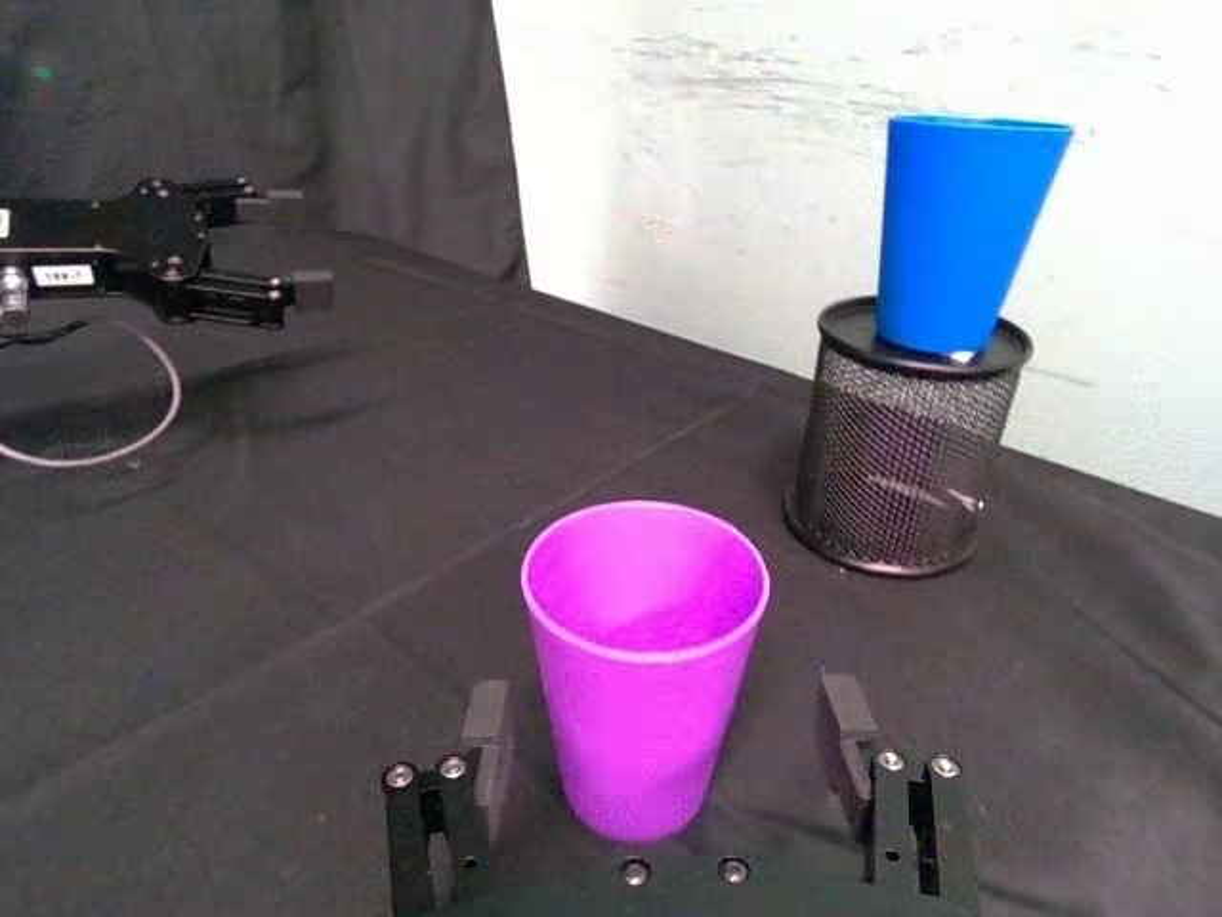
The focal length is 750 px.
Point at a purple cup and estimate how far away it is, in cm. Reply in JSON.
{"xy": [646, 593], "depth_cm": 23.2}
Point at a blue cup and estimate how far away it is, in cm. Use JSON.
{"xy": [969, 180], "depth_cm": 25.5}
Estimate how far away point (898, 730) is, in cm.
25.0
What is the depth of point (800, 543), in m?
0.344
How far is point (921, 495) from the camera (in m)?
0.304
